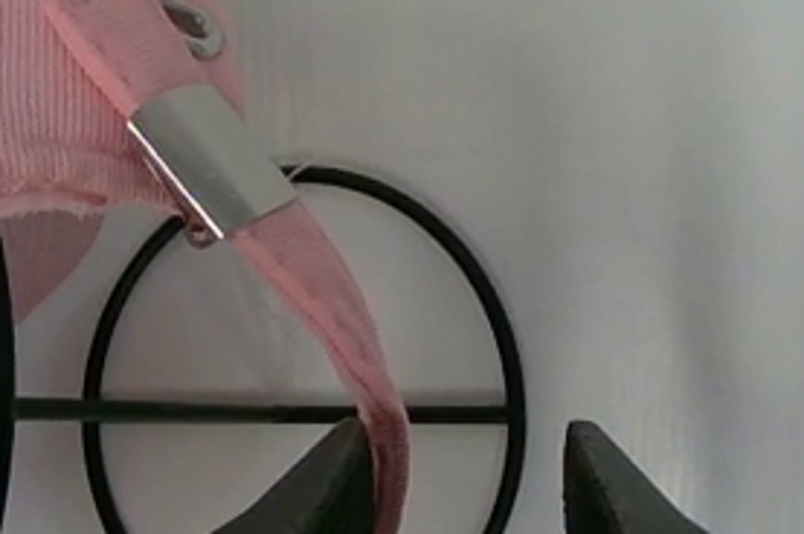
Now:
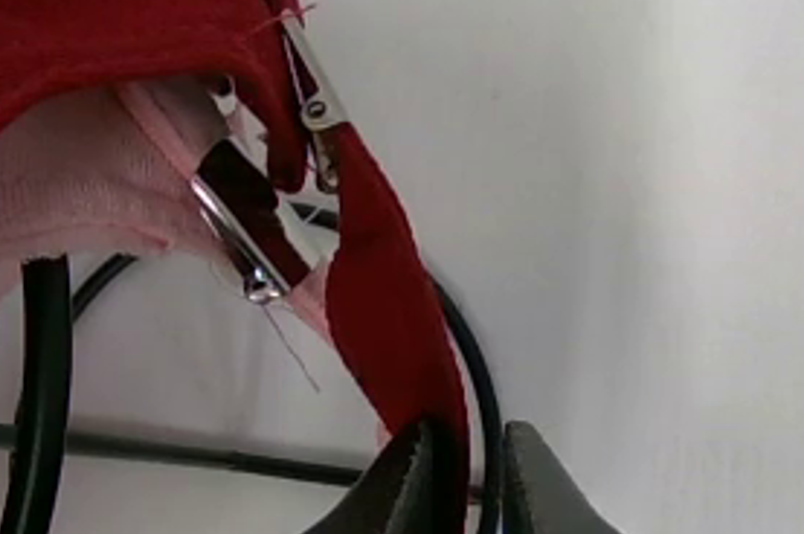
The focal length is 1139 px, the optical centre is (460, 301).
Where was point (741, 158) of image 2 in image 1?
[760, 83]
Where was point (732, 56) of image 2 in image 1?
out of view
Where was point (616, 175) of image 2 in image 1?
[637, 115]
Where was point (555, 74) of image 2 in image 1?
[569, 20]
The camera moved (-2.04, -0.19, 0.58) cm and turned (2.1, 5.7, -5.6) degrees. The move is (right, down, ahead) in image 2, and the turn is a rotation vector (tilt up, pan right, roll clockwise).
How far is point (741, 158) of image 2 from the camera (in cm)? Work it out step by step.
Same point in image 1: (760, 83)
Lens distortion: small
Without the rotation = (760, 83) rotated by (-2.1, -5.7, 5.6) degrees = (657, 154)
Parallax in x = 657 - 741 = -84 px
Pixels from centre = 657 - 460 = 197 px
Depth = (focal length * move right - pixels from centre * move ahead) / parallax = (1139 * (-2.04) - 197 * 0.58) / (-84) = (-2323.56 - 114.26) / (-84) = -2437.82 / (-84) = 29.0 cm
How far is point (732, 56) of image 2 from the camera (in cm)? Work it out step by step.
Same point in image 1: out of view, so can't triangulate
Depth ~ 29.6 cm
